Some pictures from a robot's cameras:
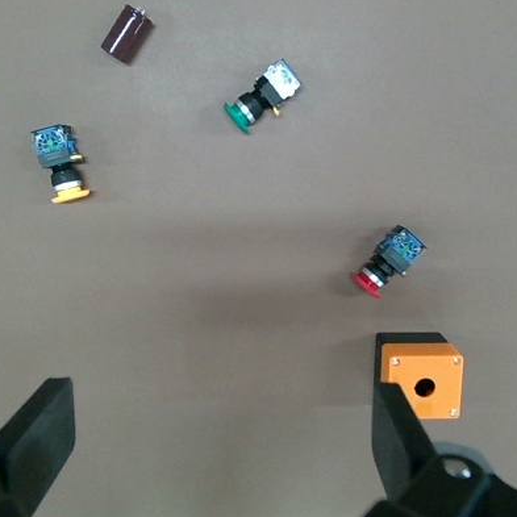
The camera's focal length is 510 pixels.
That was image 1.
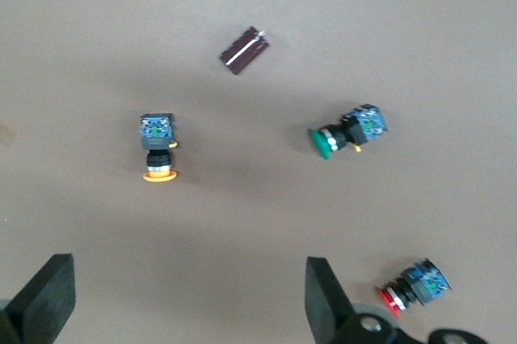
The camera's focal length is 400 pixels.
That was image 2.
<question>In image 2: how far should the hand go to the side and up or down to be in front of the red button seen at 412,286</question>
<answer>Right by 0.251m, then down by 0.178m</answer>
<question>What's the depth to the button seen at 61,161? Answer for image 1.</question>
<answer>0.522m</answer>
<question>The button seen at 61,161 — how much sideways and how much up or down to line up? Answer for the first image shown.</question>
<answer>Left by 0.191m, then up by 0.065m</answer>
